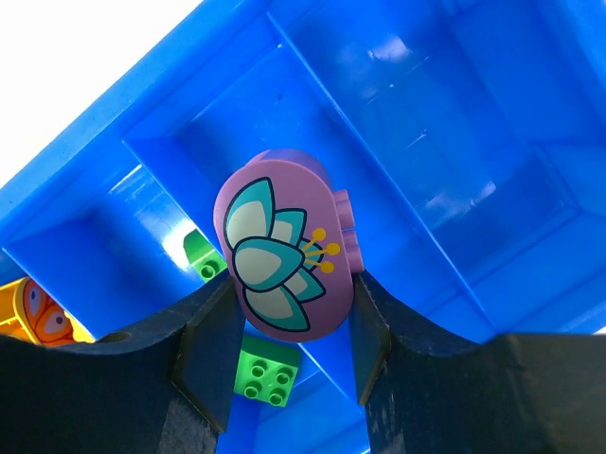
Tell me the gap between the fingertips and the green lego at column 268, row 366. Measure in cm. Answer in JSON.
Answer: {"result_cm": 10.9}
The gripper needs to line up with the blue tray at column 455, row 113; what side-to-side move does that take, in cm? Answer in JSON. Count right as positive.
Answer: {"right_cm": 8.8}
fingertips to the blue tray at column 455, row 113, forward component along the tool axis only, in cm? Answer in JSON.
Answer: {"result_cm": 10.4}
